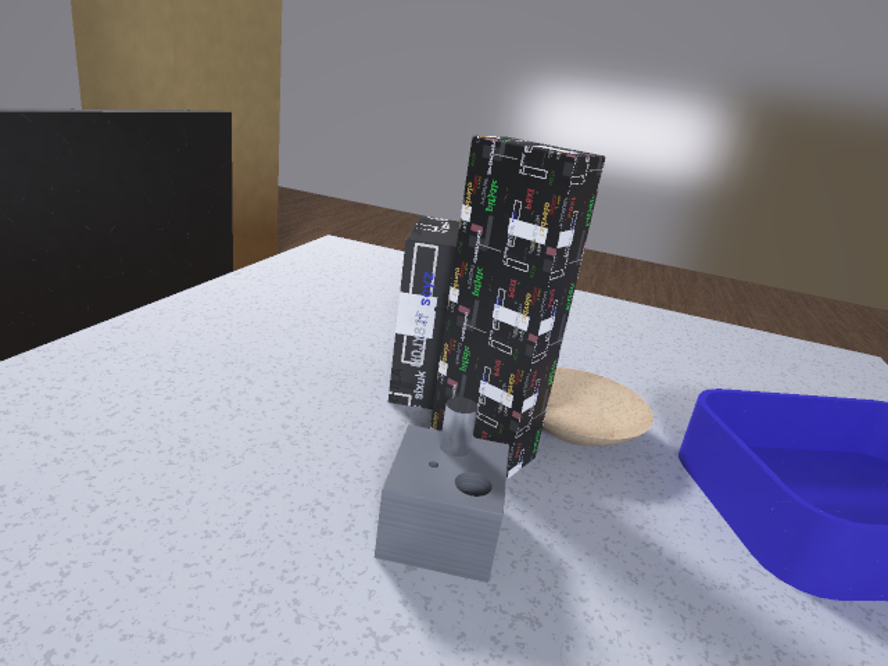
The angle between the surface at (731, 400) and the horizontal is 89°.
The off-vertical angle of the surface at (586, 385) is 45°.
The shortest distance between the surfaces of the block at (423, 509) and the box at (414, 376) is 9 centimetres.
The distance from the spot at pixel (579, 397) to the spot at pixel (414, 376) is 13 centimetres.
